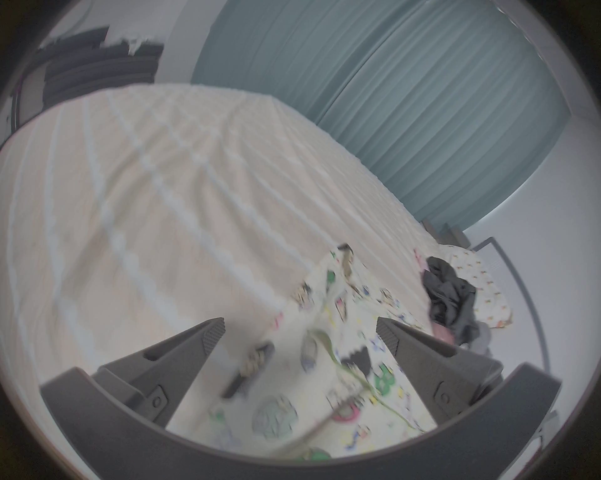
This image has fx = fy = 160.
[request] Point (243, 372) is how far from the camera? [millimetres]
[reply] 112
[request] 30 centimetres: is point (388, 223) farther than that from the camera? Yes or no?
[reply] Yes
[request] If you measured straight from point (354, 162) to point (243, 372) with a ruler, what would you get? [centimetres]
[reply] 96.5
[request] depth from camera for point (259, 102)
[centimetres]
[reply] 62.2
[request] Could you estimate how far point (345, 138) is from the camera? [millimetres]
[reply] 1161
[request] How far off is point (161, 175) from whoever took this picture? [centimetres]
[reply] 16.4
